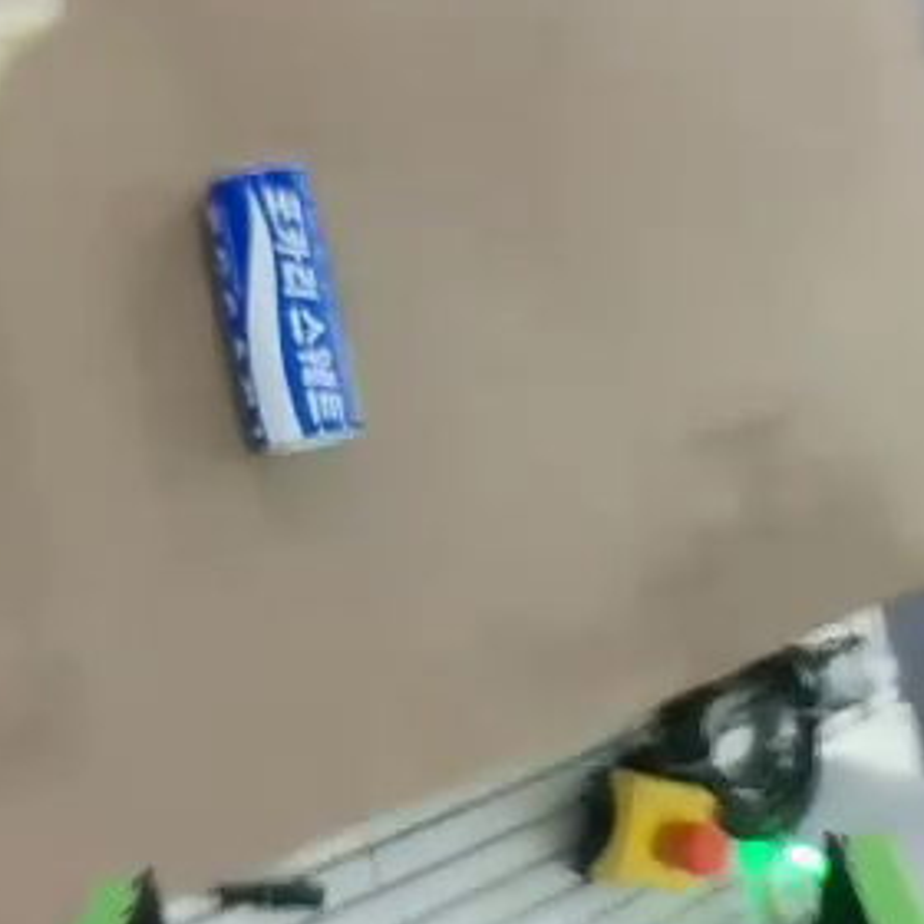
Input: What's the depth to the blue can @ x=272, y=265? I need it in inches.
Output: 21.1 inches
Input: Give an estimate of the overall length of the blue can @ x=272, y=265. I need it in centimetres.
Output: 13.4 centimetres
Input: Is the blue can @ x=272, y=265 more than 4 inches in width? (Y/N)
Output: N
